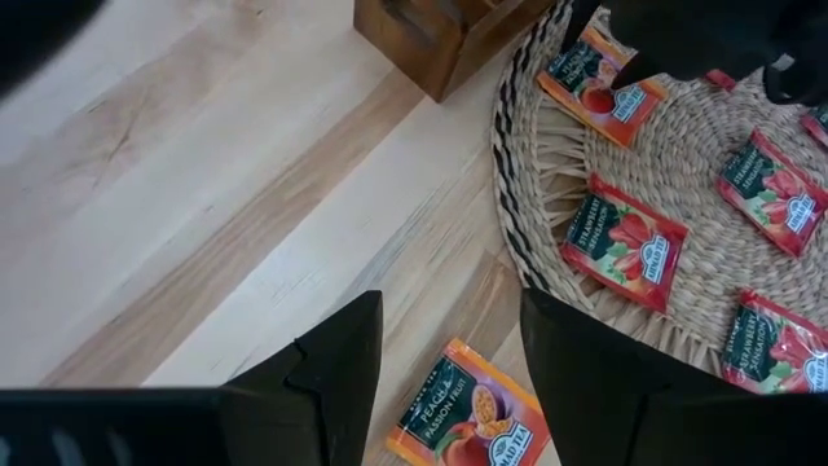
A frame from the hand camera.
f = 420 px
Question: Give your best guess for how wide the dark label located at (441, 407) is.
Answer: 2.9 centimeters

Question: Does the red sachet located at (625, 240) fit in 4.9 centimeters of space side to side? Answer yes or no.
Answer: No

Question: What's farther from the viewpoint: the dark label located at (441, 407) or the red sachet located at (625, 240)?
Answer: The red sachet

